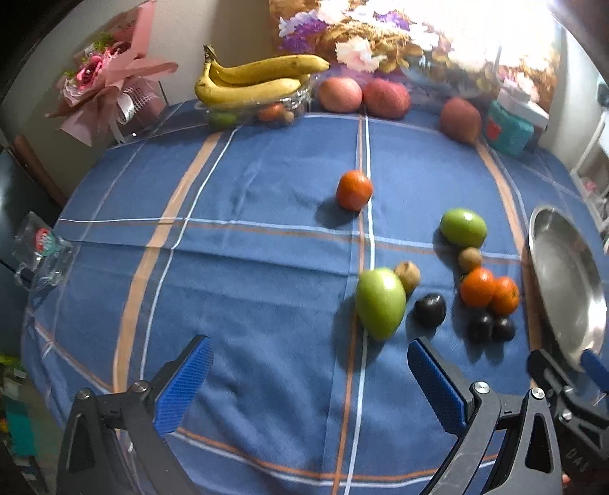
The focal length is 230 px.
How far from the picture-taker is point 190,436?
0.14 metres

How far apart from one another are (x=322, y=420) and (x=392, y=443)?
0.06 meters

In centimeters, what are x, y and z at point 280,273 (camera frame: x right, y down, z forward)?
(-2.4, 0.5, 20.1)

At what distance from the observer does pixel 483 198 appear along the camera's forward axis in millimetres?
226

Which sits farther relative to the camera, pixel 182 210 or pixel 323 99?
pixel 323 99

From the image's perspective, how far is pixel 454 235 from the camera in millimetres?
189

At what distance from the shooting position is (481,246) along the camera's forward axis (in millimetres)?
200

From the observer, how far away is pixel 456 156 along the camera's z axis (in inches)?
10.28

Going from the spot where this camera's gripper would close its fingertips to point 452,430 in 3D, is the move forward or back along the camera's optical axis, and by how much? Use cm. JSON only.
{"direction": "back", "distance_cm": 7.4}

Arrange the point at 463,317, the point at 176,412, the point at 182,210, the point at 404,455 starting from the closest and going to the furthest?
1. the point at 176,412
2. the point at 404,455
3. the point at 463,317
4. the point at 182,210

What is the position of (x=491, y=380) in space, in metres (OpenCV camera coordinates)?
(0.167, 0.102, 0.144)

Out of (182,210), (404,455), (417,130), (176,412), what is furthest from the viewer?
(417,130)

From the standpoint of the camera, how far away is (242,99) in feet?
0.85

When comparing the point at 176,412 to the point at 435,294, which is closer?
the point at 176,412

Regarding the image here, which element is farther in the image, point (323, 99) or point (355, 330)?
point (323, 99)

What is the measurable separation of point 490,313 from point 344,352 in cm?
14.4

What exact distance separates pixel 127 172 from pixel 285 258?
1.186ft

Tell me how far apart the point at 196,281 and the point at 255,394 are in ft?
0.38

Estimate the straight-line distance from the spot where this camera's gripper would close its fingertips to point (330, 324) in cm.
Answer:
5.4

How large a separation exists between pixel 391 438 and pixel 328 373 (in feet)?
0.25

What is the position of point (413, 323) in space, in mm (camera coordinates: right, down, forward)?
(87, 46, 175)

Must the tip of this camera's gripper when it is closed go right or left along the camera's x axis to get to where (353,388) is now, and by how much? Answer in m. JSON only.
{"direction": "right", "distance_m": 0.034}

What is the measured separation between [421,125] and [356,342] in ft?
1.16

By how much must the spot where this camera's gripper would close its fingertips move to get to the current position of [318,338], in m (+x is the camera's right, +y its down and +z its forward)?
(0.008, 0.021, 0.045)

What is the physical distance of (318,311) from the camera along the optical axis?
18.5cm

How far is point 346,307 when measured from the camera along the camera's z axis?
0.18 metres

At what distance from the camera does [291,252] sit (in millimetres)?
209
